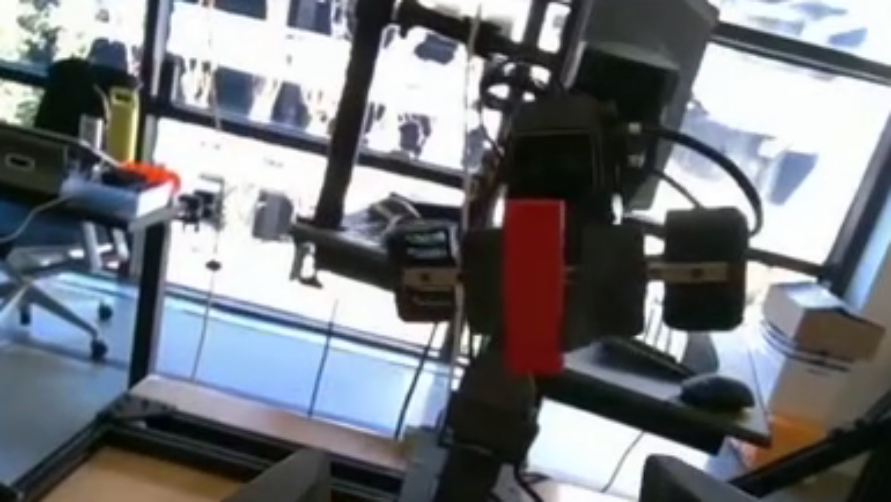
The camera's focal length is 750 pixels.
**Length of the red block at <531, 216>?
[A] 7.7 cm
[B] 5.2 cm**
A

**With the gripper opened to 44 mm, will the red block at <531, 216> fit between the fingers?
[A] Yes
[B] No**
A

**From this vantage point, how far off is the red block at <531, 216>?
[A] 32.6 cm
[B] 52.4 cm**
A

